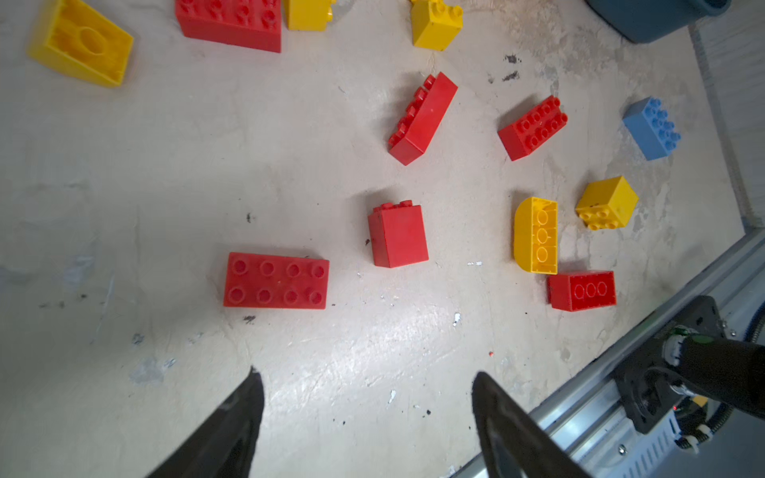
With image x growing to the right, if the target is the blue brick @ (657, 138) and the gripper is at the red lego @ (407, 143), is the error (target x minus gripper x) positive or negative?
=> positive
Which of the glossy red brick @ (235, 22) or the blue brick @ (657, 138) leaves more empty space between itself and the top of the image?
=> the blue brick
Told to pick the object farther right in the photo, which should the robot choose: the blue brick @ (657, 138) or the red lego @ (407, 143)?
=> the blue brick
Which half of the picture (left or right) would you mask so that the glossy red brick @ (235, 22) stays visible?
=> right
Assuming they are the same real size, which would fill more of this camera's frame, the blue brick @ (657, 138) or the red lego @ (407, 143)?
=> the red lego
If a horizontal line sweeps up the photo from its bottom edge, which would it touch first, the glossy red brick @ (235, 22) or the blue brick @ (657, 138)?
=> the blue brick
